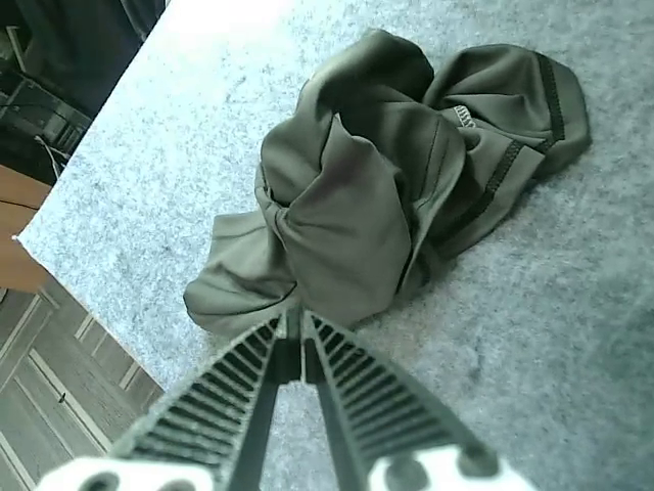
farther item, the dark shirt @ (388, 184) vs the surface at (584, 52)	The surface at (584, 52).
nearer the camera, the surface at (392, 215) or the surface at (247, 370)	The surface at (247, 370).
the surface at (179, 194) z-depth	365mm.
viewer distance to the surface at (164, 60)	415mm.
